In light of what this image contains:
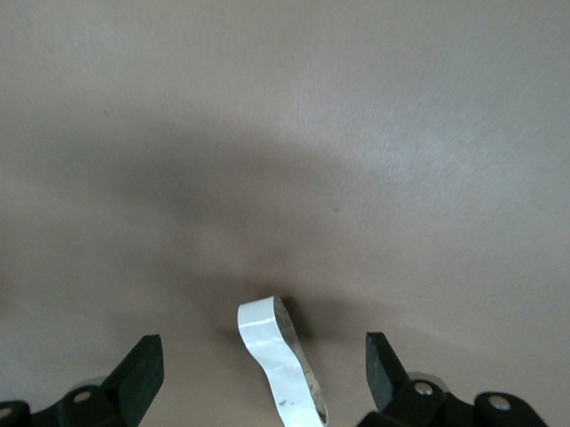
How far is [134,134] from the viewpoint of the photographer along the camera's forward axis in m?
0.159

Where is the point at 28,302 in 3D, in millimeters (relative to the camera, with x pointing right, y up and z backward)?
(-133, -45, -176)

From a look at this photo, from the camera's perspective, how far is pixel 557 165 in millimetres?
150

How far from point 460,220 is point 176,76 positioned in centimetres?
14.4

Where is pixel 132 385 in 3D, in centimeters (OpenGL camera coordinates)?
(-5.4, -6.0, -11.9)

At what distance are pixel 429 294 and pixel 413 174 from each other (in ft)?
0.189

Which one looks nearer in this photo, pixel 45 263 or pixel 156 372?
pixel 156 372

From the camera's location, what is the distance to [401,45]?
0.146 meters

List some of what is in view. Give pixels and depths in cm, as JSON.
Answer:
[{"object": "tiny white rectangular block", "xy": [279, 359], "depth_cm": 15.4}]

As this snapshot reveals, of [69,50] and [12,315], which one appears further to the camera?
[12,315]

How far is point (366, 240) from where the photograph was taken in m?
0.161

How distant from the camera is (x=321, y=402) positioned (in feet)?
0.559

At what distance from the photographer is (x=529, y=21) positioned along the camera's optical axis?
142 millimetres

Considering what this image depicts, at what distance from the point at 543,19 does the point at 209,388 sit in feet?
0.748

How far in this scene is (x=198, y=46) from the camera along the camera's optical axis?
0.496 feet

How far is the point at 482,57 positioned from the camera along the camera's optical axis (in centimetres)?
14.5

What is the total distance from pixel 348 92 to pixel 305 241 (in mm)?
70
